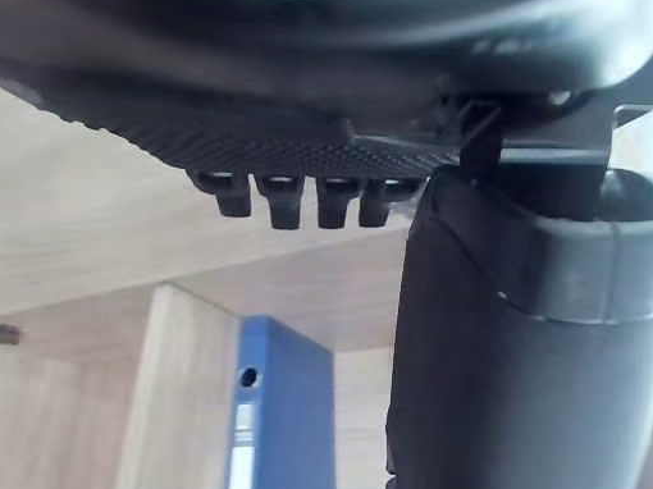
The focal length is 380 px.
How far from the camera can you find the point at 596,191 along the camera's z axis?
0.163 feet

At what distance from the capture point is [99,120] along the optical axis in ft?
0.209

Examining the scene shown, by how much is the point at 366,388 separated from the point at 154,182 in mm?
439

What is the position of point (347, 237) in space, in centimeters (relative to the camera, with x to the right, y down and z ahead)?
(1.7, -0.5, 30.6)

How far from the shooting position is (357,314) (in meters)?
0.451

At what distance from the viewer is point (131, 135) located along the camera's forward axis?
0.229ft

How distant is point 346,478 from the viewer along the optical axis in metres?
0.535

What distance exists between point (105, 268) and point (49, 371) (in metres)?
0.382

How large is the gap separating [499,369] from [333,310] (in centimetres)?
39.5

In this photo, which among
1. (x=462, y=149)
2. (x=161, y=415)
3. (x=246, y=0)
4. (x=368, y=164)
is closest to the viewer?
(x=246, y=0)

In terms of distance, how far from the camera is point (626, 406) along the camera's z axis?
46mm

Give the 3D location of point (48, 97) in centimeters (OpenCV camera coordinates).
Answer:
(-3.8, -2.0, 5.7)

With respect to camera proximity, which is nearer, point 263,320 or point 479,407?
point 479,407

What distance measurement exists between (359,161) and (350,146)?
0.011 m

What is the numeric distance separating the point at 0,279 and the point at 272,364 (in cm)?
28.3

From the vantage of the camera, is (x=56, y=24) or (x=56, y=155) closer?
(x=56, y=24)

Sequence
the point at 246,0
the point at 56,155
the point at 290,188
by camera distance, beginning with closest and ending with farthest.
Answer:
the point at 246,0 → the point at 290,188 → the point at 56,155

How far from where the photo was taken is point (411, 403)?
6.5 centimetres

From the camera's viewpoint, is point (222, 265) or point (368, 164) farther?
point (222, 265)

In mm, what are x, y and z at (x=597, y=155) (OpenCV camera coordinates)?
(36, -12, 51)

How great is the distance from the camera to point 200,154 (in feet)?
0.272

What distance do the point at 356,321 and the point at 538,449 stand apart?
0.433m

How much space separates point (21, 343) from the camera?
0.531 m
